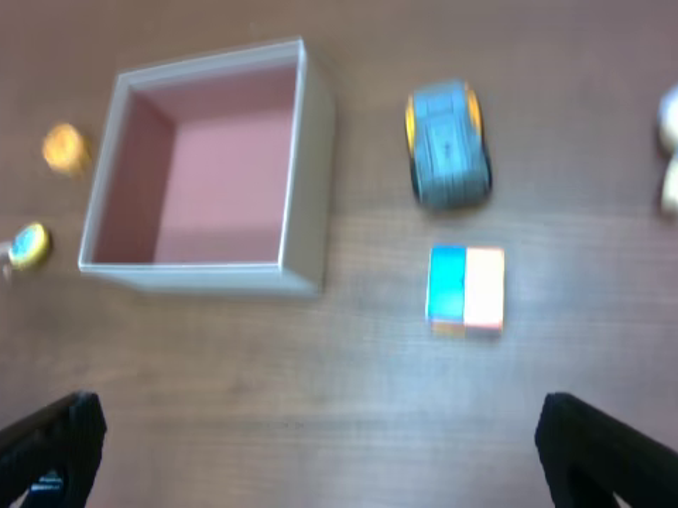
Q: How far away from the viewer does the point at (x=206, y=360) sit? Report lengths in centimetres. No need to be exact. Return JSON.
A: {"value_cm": 42}
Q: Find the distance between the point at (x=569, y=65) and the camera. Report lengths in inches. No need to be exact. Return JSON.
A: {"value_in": 16}
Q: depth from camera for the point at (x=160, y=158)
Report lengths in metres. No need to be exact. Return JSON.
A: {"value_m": 0.47}
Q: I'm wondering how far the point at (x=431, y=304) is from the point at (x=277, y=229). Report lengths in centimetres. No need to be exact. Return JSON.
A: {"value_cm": 18}
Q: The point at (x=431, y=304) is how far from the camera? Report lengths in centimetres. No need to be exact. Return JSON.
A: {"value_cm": 33}
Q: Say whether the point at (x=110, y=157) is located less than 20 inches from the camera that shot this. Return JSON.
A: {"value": true}
